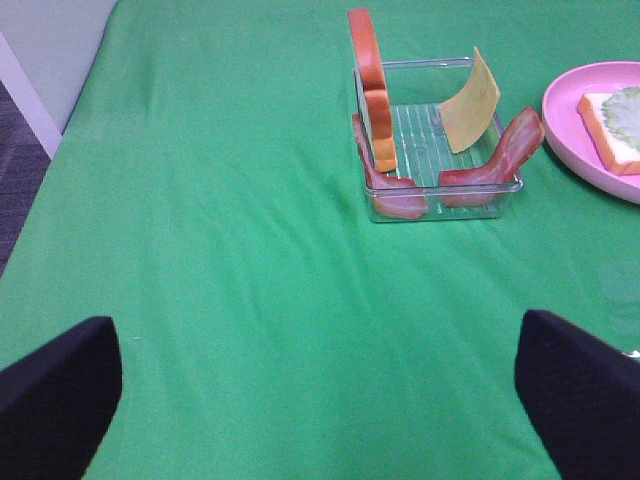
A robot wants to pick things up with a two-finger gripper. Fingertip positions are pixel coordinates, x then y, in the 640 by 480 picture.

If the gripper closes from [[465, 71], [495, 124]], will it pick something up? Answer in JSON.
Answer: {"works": true}

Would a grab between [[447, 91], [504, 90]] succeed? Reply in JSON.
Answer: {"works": true}

